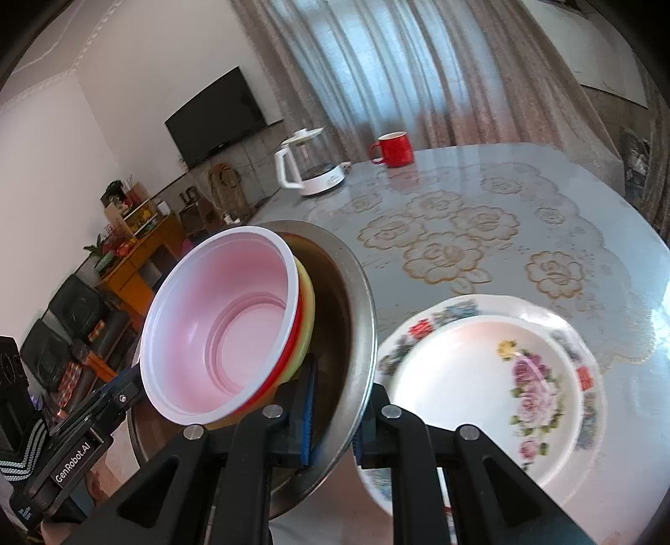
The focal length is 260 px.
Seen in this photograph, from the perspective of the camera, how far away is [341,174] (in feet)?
2.130

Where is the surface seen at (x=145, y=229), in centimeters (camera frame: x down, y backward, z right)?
(-74.9, -241.7, -217.5)

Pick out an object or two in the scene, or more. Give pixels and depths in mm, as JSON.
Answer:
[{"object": "steel bowl", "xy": [354, 302], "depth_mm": 104}, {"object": "table", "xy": [544, 218], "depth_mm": 294}, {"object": "white kettle", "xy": [310, 167], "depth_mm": 628}, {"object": "yellow bowl", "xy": [309, 293], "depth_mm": 118}, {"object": "red mug", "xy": [393, 149], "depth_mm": 599}, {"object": "floral plate", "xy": [481, 390], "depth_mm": 171}]

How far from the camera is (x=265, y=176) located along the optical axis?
2.073m

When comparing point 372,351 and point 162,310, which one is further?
point 162,310

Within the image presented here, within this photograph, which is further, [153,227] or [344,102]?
[153,227]

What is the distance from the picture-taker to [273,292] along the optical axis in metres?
0.159

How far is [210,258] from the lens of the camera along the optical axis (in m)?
0.156

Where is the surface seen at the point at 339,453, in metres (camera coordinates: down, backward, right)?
(0.054, -0.074, 0.003)

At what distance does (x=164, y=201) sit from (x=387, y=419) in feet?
10.758

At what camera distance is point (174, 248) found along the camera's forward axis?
2576 millimetres

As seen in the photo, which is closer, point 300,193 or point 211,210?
point 300,193

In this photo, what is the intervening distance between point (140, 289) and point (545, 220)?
117.83 inches

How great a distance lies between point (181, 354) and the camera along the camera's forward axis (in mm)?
150

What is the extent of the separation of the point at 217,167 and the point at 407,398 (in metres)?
2.486

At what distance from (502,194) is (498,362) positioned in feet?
1.195

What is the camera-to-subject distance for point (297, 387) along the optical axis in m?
0.092

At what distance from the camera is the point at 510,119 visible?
105.3cm
